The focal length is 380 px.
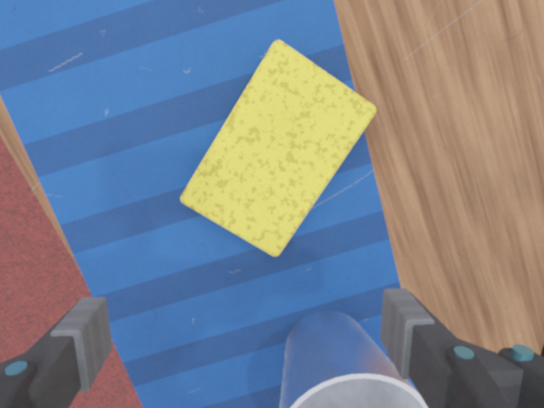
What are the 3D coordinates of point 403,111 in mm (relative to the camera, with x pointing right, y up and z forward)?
(90, 63, 262)

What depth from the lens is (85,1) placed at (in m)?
0.235

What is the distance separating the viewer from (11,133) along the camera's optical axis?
251 millimetres

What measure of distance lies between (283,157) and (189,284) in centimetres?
12.3

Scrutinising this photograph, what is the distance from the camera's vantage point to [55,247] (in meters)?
1.078

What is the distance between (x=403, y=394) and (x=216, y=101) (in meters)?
0.223

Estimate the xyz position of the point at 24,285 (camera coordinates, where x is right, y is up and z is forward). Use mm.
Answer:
(-718, -238, 1101)

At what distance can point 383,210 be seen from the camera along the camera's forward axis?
278 millimetres

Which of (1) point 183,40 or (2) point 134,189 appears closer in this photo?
(1) point 183,40

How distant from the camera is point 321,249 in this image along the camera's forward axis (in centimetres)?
28.2

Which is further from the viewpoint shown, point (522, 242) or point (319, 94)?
point (522, 242)

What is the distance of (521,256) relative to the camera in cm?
29.2

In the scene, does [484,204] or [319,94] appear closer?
[319,94]

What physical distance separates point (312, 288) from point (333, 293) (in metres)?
0.016

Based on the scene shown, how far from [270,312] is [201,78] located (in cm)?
17.6

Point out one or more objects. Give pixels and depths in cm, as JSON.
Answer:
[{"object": "sponge", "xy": [277, 149], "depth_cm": 22.9}, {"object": "cup", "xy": [340, 358], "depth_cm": 22.1}]

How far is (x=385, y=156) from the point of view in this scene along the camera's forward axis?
0.268 metres

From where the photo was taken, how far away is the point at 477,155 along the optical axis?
27.2 centimetres
